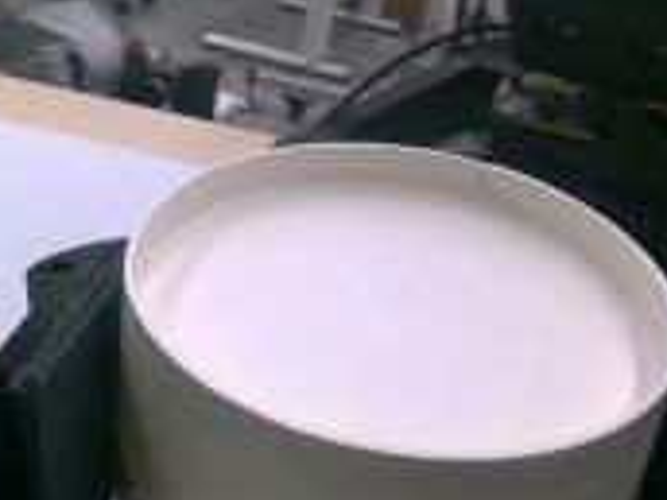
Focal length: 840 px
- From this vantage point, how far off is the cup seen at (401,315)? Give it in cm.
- Maybe 8.8 cm.
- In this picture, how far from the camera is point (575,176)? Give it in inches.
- I'd say 7.1 in.
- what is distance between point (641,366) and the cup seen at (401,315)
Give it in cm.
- Around 2.4 cm, point to point.
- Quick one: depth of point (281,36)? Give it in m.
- Somewhere near 2.998 m.
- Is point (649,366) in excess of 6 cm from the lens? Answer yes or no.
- Yes.
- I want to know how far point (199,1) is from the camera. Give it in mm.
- About 3225 mm from the camera.
